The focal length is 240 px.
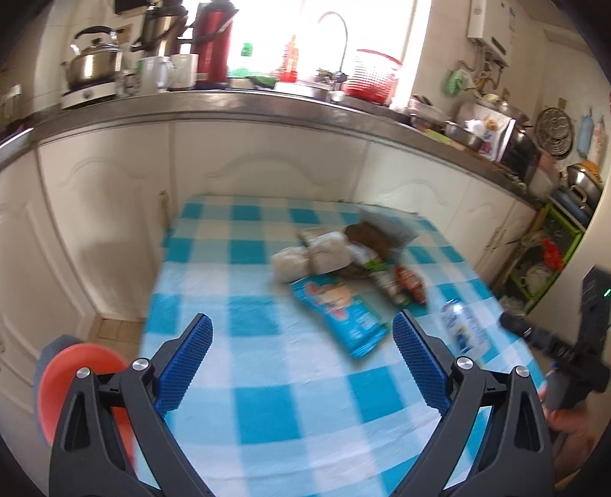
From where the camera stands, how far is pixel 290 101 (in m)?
0.355

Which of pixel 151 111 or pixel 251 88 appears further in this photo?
pixel 251 88

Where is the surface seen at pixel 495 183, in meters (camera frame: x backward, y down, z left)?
(-0.595, -0.235, -0.682)

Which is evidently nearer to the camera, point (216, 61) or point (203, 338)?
point (203, 338)

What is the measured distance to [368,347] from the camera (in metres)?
0.234

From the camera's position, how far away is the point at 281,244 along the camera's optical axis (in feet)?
1.210

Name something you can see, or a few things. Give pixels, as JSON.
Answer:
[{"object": "red bin", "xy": [56, 396]}]

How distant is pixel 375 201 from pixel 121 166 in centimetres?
59.9

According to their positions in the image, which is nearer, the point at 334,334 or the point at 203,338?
the point at 203,338

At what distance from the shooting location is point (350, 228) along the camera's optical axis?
1.214 ft

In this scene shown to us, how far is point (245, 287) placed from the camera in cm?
28.2

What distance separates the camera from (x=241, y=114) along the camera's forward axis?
36.9 cm

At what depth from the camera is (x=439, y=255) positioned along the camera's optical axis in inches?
17.49

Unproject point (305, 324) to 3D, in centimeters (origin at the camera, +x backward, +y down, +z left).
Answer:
(-25.7, 8.3, -0.4)

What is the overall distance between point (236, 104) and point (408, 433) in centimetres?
51.8

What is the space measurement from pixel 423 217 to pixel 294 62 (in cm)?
79.0

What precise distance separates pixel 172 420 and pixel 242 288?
0.580ft

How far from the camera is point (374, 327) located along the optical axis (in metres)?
0.255
